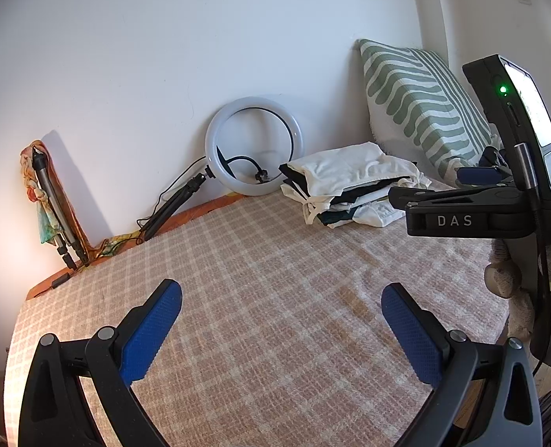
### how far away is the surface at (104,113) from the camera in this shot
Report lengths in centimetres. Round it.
about 40cm

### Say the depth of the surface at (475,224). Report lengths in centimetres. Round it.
about 10cm

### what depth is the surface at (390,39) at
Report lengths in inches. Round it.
about 26in

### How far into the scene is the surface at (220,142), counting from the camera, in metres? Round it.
about 0.58m

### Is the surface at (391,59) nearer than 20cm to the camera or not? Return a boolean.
false

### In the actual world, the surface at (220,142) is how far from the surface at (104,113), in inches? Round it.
about 13in

